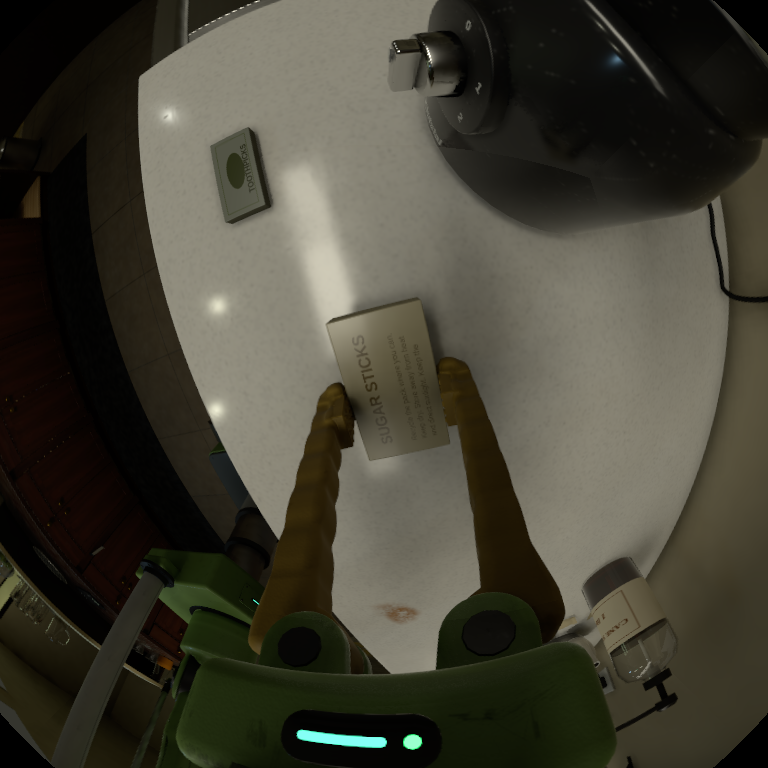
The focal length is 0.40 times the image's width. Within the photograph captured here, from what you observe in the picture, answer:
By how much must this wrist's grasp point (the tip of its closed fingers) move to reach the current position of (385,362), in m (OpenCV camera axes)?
(-0.006, -0.016, -0.016)

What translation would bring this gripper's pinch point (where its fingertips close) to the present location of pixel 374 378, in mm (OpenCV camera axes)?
(-11, -7, -13)

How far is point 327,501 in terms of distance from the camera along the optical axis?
0.301 ft

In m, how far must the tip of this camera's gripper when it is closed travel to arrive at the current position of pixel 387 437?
0.027

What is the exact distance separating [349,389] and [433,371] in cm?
4.6

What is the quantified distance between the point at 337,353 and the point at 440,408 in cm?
6.3

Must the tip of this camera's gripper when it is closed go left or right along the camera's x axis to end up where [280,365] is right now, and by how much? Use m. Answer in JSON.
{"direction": "left", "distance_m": 0.082}

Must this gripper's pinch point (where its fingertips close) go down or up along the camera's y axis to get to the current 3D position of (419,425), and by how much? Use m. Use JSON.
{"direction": "down", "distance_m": 0.019}

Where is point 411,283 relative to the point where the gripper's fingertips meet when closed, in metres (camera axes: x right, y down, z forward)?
(0.012, -0.070, 0.019)

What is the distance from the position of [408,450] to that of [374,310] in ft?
0.271

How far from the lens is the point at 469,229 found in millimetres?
178

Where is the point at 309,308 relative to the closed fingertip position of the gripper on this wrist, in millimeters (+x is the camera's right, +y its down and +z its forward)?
(-57, -56, 26)

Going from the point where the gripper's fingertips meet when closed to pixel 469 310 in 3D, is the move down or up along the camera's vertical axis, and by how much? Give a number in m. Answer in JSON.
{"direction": "up", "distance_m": 0.054}

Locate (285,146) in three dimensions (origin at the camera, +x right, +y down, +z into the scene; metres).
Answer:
(-0.068, -0.163, 0.157)

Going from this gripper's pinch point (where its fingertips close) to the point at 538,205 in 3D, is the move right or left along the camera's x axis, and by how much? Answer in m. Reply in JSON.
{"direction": "right", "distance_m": 0.074}

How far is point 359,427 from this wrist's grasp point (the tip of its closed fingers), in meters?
0.029

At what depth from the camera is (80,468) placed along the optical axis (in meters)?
1.053

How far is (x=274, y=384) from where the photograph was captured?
0.723 feet

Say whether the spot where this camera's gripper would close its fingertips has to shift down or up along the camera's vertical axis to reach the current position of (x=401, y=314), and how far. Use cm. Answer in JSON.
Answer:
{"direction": "up", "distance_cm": 3.9}

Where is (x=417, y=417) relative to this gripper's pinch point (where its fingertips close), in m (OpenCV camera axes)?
(0.012, 0.014, -0.005)
